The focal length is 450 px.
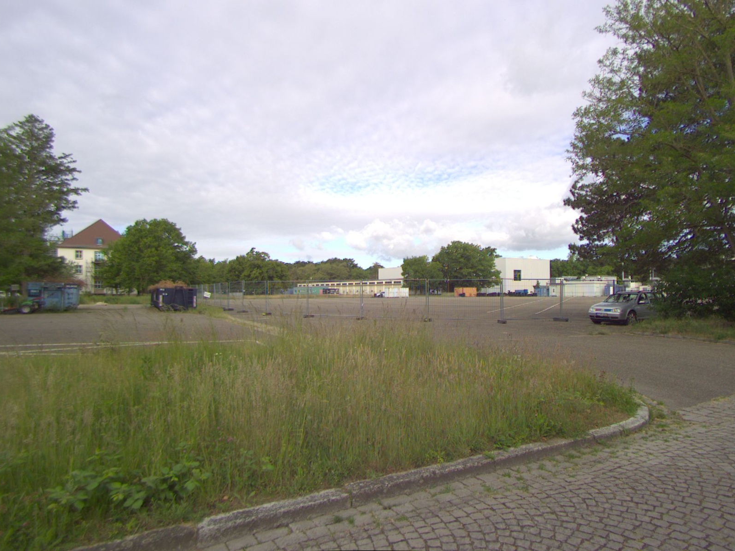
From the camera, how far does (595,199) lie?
23819 millimetres

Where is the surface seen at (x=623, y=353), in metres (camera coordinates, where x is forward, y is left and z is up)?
(10.30, -5.86, -1.72)

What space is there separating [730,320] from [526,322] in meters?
6.97

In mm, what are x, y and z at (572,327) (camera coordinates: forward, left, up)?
(17280, -7848, -1923)

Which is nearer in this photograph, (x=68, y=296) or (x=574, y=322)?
(x=574, y=322)

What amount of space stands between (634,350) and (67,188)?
88459mm

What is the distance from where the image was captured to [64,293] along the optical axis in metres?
27.8

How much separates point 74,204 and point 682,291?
8887cm

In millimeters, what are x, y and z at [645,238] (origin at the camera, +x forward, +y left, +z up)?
(17917, -11065, 1428)

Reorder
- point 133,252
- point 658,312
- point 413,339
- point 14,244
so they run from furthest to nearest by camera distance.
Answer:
point 133,252 > point 14,244 > point 658,312 > point 413,339

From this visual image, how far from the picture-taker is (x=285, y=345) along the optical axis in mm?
5848

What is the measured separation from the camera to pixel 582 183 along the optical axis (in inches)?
829

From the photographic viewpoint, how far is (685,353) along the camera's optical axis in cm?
1022

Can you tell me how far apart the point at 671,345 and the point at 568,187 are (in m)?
14.8

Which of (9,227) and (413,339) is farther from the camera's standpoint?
(9,227)

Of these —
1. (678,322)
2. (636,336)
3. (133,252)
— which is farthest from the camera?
(133,252)

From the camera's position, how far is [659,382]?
7.55 meters

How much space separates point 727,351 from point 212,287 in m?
36.0

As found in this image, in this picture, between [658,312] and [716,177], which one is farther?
[658,312]

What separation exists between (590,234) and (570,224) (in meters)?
2.88

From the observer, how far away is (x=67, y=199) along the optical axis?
256 feet

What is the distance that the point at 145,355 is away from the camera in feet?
22.2

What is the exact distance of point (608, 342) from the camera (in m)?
12.3
